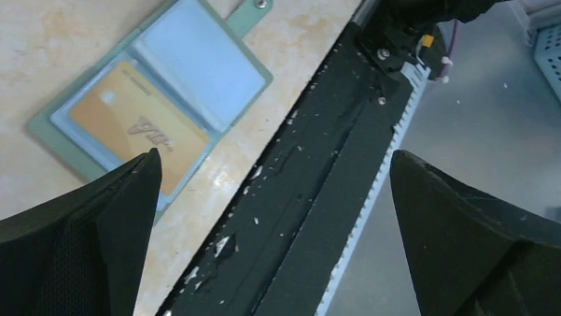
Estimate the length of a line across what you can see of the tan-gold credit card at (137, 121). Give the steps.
Physical size ≈ 8.7 cm
Opposite edges: (94, 86), (192, 167)
Apparent size = √((192 - 94)² + (167 - 86)²) = 127 px
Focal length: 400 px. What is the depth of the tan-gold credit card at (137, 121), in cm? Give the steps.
Distance = focal length × physical size / apparent size = 400 × 8.7 / 127 = 27.4 cm
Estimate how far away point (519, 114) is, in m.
0.631
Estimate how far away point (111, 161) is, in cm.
26.3
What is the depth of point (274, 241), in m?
0.334
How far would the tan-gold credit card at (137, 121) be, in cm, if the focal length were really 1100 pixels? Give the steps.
Distance = focal length × physical size / apparent size = 1100 × 8.7 / 127 = 75.4 cm
